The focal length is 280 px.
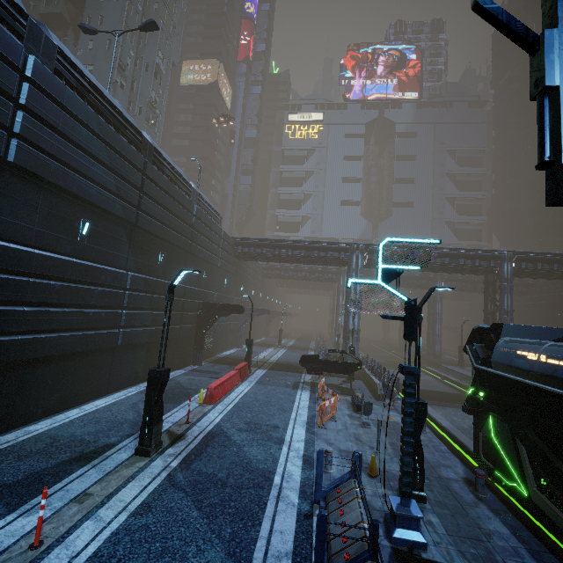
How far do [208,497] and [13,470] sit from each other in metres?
5.10

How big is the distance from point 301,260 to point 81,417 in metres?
22.5

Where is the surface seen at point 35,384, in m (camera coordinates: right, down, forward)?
(-8.60, 3.62, 9.85)

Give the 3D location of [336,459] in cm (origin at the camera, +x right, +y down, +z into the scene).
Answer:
(178, 576, 911)

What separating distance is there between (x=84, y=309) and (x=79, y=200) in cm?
435

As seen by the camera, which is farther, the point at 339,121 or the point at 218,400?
the point at 339,121

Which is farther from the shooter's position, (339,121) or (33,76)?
(339,121)

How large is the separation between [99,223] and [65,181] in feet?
7.43

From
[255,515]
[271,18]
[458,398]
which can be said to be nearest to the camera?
[255,515]

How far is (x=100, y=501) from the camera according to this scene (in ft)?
20.7

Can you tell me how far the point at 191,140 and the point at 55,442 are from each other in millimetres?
62366

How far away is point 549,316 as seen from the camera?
3697cm

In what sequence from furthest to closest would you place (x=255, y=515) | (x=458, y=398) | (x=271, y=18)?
(x=271, y=18)
(x=458, y=398)
(x=255, y=515)

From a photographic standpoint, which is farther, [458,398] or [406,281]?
[406,281]

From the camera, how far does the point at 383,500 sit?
7.21 m

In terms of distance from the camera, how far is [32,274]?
934 cm

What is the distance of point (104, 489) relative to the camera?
6703 mm

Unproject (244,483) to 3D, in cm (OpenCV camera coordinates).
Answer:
(-99, 534, 744)

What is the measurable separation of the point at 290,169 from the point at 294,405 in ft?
226

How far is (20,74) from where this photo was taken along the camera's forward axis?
8.73m

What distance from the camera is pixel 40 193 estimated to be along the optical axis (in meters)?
9.57

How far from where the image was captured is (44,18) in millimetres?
32594

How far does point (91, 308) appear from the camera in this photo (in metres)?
12.0
